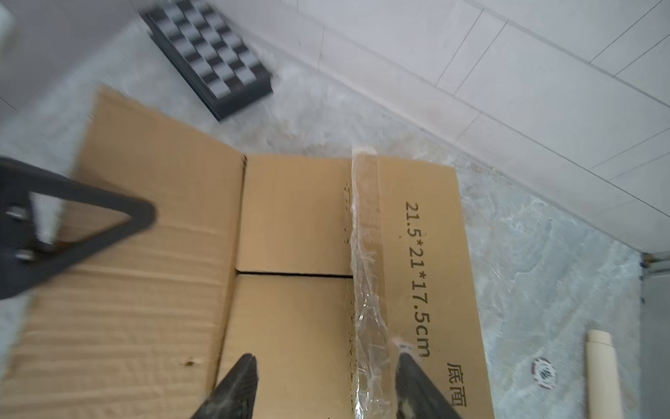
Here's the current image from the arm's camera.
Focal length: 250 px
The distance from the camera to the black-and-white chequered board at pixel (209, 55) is 45.9 cm.
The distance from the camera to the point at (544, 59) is 39.7 cm.
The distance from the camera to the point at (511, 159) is 53.3 cm.
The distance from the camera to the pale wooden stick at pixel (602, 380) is 38.6 cm.
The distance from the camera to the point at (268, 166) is 23.5 cm.
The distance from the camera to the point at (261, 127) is 46.5 cm.
